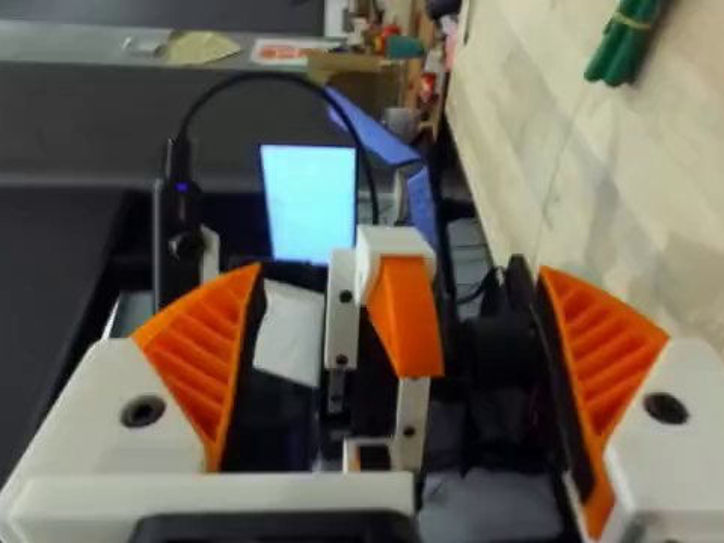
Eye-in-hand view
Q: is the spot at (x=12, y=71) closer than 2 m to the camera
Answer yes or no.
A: no
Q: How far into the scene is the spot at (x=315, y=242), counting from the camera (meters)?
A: 2.32
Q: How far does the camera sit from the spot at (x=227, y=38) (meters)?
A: 3.68
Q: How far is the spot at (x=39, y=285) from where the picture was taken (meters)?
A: 3.19
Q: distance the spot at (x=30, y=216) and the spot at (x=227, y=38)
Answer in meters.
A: 1.69
